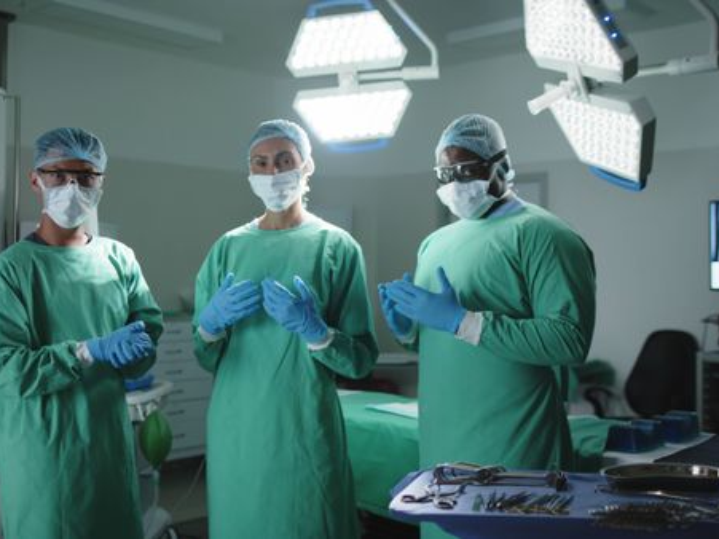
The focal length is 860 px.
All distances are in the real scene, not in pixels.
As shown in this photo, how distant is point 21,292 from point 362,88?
1.27 meters

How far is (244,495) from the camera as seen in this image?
230 cm

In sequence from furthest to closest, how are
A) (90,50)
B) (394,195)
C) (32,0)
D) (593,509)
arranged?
(394,195) > (90,50) > (32,0) > (593,509)

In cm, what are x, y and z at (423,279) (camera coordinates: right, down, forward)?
(18, 3, 241)

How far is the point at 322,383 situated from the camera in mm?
2347

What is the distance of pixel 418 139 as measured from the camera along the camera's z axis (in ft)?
20.2

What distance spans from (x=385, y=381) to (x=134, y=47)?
108 inches

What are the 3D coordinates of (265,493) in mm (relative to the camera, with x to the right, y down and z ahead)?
(-249, 594, 2275)

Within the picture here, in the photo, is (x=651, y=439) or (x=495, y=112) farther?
(x=495, y=112)

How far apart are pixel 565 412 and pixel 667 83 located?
338cm

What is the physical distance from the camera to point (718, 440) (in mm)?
2762

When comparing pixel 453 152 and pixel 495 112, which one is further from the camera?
pixel 495 112

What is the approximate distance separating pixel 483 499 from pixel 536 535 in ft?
0.42

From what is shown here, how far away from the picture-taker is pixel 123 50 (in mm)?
5284

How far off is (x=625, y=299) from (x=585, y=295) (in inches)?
133

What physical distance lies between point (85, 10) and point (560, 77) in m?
2.72

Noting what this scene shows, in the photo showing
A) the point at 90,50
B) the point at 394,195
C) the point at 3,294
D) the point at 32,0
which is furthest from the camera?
the point at 394,195

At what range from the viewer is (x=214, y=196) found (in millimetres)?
5810

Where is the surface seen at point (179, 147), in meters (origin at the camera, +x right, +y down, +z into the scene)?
(-1.18, -0.80, 5.61)

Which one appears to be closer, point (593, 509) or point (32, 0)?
point (593, 509)

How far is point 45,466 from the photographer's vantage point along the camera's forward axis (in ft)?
7.09

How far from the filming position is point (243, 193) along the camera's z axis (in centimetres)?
599

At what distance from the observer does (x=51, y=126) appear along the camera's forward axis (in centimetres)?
495
